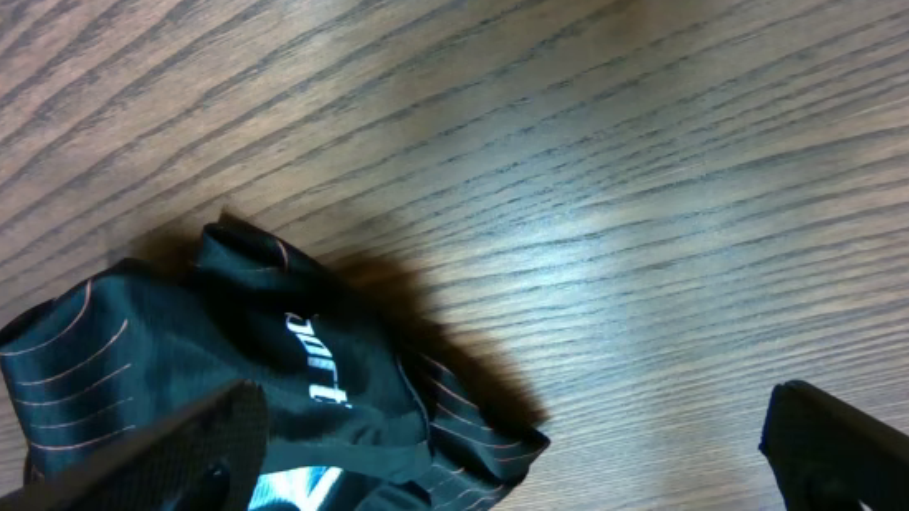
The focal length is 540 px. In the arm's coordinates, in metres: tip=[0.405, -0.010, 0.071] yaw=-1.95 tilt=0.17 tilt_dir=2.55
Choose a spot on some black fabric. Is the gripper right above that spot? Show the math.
Black fabric: pixel (141, 339)
Going straight down, the gripper lands at: (526, 183)
Offset right in the image ≈ -0.113 m
Offset up in the image ≈ -0.040 m
Image right, in the arm's axes = (cos(yaw), sin(yaw)) = (cos(-1.95), sin(-1.95)) = (-0.370, -0.929)
Image up, in the arm's axes = (-sin(yaw), cos(yaw)) = (0.929, -0.370)
Move = offset right × image right + offset up × image up = -0.113 × (-0.370, -0.929) + (-0.040) × (0.929, -0.370) = (0.005, 0.120) m
Target = tip + move = (0.405, -0.010) + (0.005, 0.120) = (0.410, 0.110) m
Distance to move = √(0.005² + 0.120²) = 0.120 m
Lined up (within 0.02 m)? 0.120 ≥ 0.02, so no
